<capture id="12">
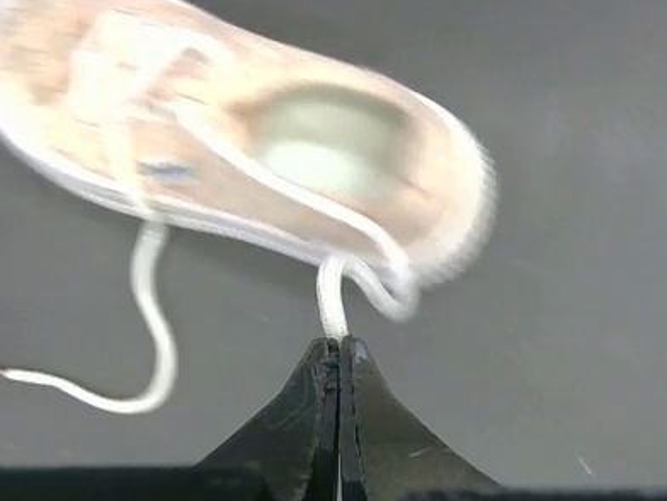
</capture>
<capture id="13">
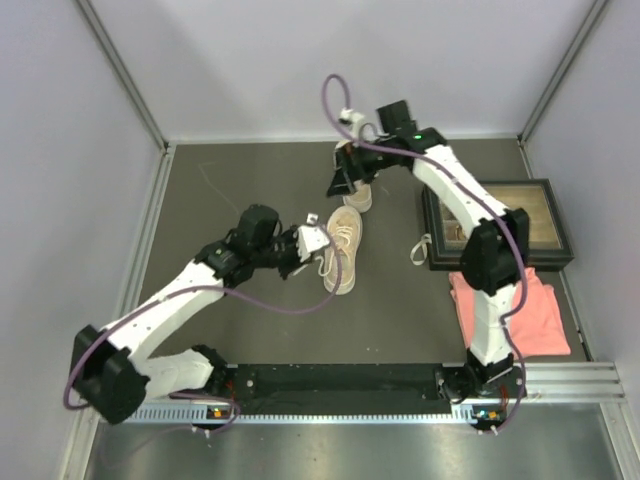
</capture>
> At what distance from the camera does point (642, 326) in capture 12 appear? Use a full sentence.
The range from the camera to point (642, 326) in capture 12 is 277 mm.
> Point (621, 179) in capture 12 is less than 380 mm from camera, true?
Yes
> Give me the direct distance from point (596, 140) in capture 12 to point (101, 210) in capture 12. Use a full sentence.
The direct distance between point (596, 140) in capture 12 and point (101, 210) in capture 12 works out to 234 mm.
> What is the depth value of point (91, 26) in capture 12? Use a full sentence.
The distance between the camera and point (91, 26) in capture 12 comes out to 290 mm.
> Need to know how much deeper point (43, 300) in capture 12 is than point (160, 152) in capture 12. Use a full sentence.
The distance from the camera to point (43, 300) in capture 12 exceeds that to point (160, 152) in capture 12 by 74 mm.
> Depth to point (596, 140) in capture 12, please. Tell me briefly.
Point (596, 140) in capture 12 is at a depth of 288 mm.
